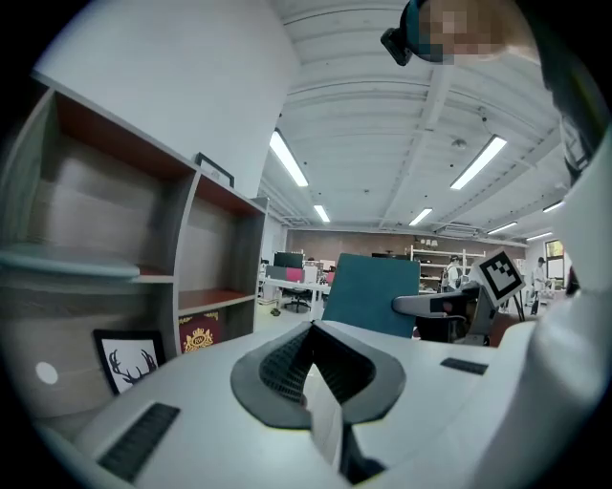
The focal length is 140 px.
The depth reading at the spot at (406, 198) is 2.94 m.
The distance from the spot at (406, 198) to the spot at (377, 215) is 1.25 m.
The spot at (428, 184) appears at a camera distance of 2.25 m.
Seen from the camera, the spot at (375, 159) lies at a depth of 2.01 m.
